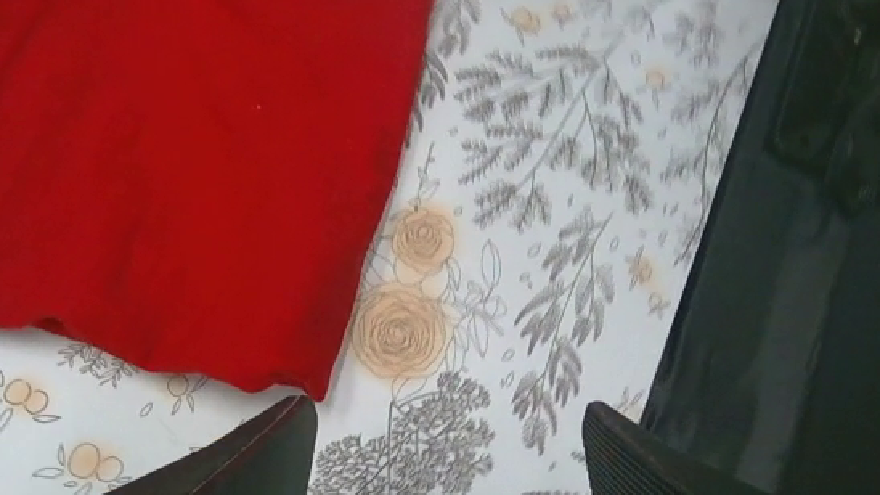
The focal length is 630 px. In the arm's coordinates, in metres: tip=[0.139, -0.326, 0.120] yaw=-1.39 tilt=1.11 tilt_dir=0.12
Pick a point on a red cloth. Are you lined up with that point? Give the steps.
Red cloth: at (179, 118)
Where the gripper would land if it went straight down: (414, 441)
Error right in the picture ≈ -0.100 m
Error up in the picture ≈ 0.129 m
Picture right, in the arm's axes = (cos(yaw), sin(yaw)) = (cos(-1.39), sin(-1.39)) = (0.180, -0.984)
Picture up, in the arm's axes = (-sin(yaw), cos(yaw)) = (0.984, 0.180)
Move = error right · picture right + error up · picture up = -0.100 · (0.180, -0.984) + 0.129 · (0.984, 0.180) = (0.109, 0.122) m
Target = tip + move = (0.139, -0.326) + (0.109, 0.122) = (0.248, -0.204) m
Distance to move = √(0.109² + 0.122²) = 0.164 m
Lined up (within 0.02 m)? 0.164 ≥ 0.02, so no
